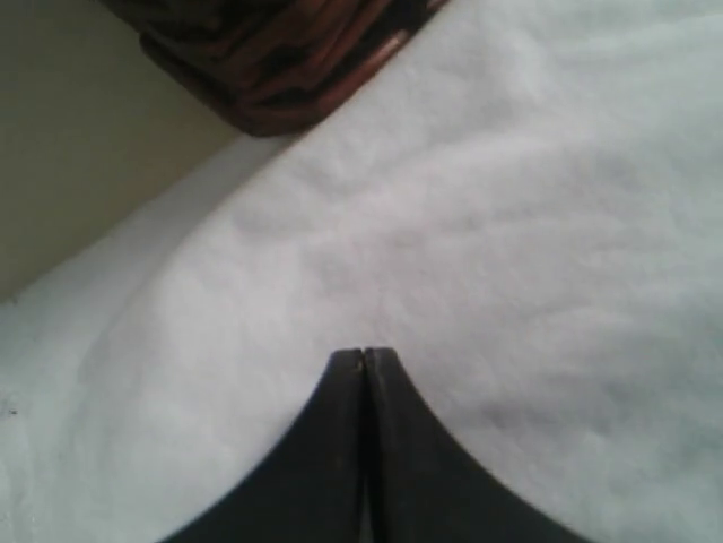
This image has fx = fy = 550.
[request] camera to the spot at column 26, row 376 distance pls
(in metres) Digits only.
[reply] 0.140
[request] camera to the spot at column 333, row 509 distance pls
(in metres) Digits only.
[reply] 0.064
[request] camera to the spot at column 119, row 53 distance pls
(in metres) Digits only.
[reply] 0.165
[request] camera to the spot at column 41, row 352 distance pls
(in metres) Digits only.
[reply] 0.143
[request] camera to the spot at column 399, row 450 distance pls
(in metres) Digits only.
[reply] 0.079
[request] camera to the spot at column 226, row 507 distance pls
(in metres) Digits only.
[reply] 0.065
